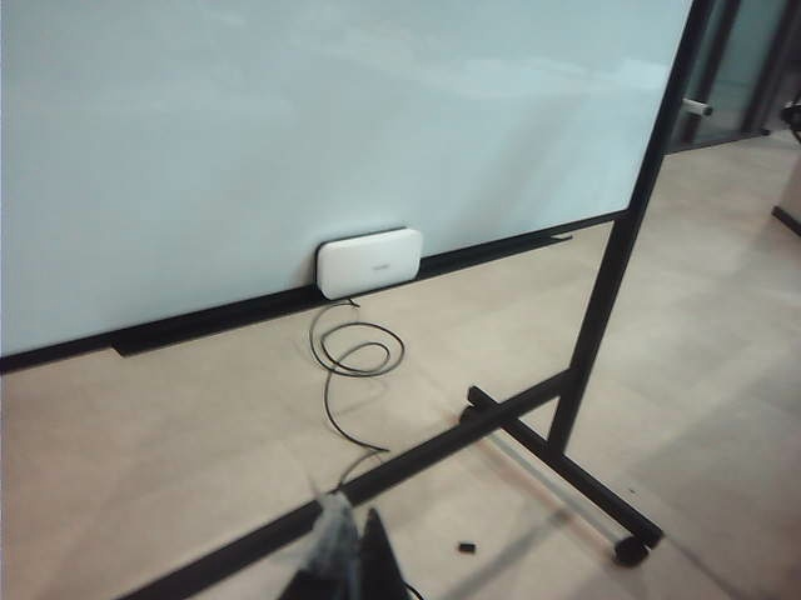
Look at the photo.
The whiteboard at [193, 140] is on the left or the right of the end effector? left
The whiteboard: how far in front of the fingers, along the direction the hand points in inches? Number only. 15.9
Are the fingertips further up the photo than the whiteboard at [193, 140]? no
